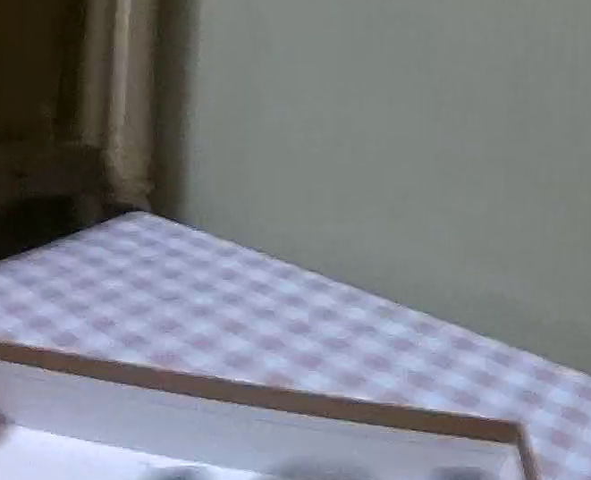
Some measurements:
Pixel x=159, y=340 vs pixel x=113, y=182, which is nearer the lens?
Pixel x=159, y=340 is closest.
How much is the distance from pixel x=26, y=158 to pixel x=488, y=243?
Just about 383 mm.
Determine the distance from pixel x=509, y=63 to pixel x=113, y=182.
My estimate is 382 mm.
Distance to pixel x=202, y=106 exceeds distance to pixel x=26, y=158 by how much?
That's about 82 mm.
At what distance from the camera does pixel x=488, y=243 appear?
That's 464 mm.
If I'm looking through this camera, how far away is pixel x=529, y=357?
That's 407 mm.
